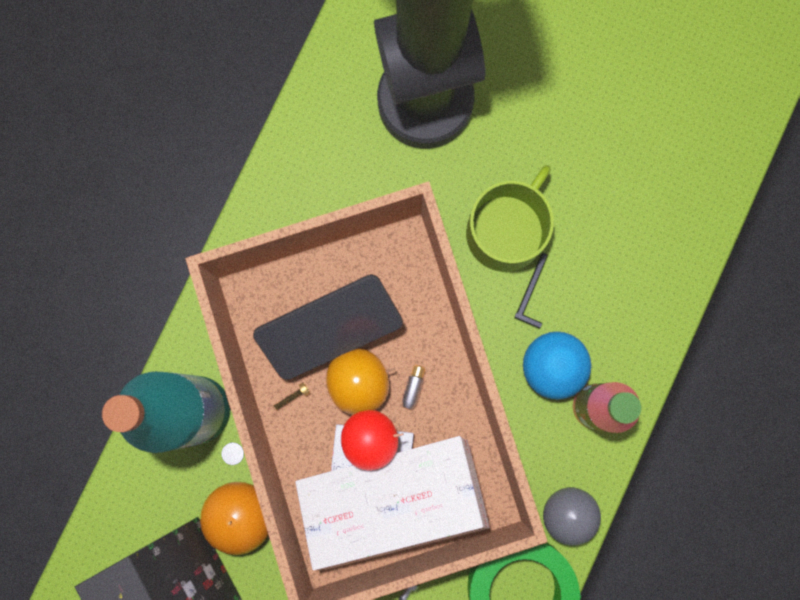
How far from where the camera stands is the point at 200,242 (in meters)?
1.814

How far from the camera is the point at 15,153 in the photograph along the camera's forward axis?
6.011ft

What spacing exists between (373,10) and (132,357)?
0.900 metres

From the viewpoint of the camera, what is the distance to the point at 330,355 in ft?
3.482

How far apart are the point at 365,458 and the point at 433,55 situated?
0.393 m

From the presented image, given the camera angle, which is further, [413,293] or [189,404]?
[413,293]

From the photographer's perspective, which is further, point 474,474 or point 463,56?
point 474,474

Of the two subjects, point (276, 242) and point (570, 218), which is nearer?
point (276, 242)

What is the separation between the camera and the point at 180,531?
1000mm

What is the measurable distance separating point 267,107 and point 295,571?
1057 mm

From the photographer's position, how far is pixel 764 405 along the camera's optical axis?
1.781m

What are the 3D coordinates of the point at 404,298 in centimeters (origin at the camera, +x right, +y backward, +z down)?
(0.5, -111.8, -0.2)

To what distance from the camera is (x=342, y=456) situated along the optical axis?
42.21 inches

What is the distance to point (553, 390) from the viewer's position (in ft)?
3.445

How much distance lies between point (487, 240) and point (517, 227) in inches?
1.47

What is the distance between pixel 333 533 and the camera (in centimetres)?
101.6

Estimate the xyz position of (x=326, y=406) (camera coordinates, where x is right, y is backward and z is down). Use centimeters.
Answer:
(-8.2, -110.6, 11.9)
